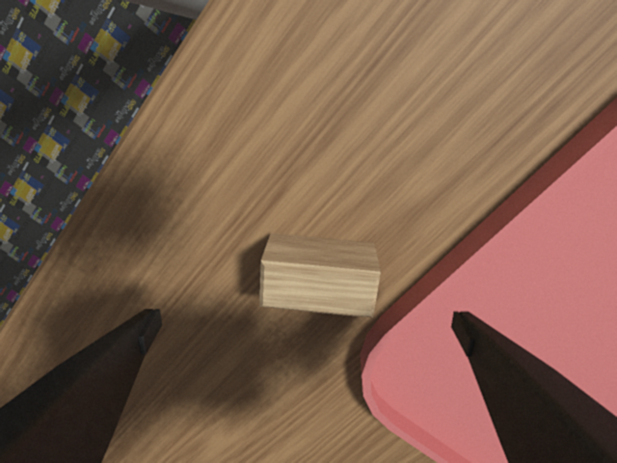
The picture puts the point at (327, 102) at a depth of 149 mm.
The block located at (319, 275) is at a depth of 145 mm.
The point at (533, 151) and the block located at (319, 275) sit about 90 mm from each other.
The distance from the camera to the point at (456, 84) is 144 mm.
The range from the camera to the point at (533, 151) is 152 mm.
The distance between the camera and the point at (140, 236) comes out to 174 mm.
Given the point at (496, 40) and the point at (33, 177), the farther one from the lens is the point at (33, 177).
